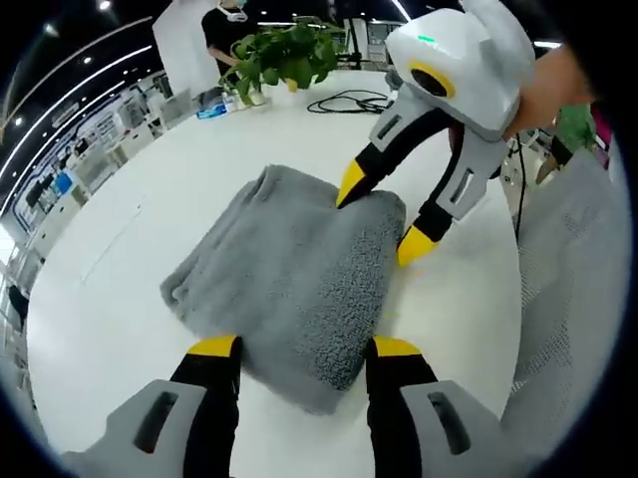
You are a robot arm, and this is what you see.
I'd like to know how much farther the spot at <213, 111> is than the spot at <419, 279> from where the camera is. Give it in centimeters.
Around 46.5cm.

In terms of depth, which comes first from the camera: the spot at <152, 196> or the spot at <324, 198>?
The spot at <324, 198>.

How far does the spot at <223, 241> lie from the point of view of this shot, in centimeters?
Around 18.3cm.

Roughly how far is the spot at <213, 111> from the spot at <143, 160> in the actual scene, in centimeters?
Around 32.5cm.

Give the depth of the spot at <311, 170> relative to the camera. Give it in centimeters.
Around 28.3cm.

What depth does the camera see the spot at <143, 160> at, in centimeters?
Around 52.1cm.

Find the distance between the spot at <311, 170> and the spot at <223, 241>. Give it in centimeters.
Around 16.2cm.

